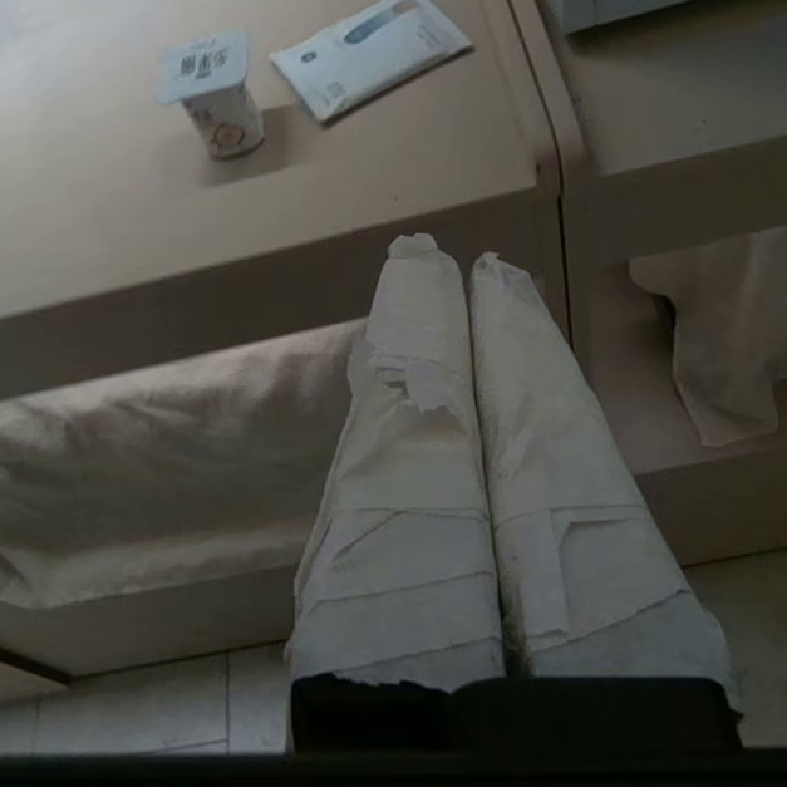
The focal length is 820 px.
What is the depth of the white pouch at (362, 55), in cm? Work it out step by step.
Physical span: about 12.1 cm
Opposite edges: (294, 90), (443, 14)
Span in the image = sqrt((443 - 294)^2 + (90 - 14)^2) = 167 px
Distance from the camera = focal length * physical span / span in the image = 820 * 12.1 / 167 = 59.4 cm
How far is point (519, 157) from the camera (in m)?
0.51
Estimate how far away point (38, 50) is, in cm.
70.4
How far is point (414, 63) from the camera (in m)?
0.57
